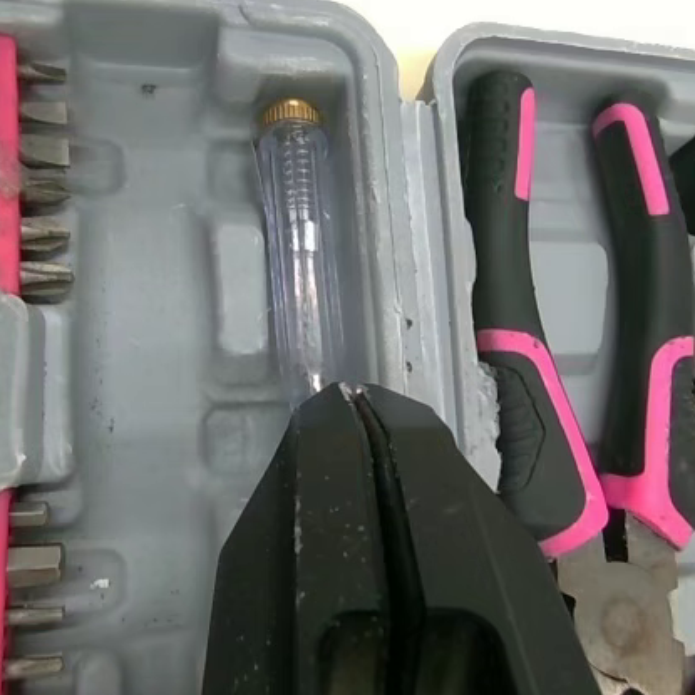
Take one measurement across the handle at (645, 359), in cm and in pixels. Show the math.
Actual span ≈ 9.1 cm
Edges: (622, 98), (662, 535)
Span in pixels = sqrt((662 - 622)^2 + (535 - 98)^2) = 439 px
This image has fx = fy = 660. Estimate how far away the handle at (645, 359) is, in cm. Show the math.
Depth = focal length * actual span / span in pixels = 660 * 9.1 / 439 = 13.7 cm
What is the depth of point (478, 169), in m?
0.131
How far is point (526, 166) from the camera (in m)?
0.131
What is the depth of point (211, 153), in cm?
12.2
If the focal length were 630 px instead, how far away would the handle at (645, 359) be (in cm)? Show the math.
Depth = focal length * actual span / span in pixels = 630 * 9.1 / 439 = 13.1 cm
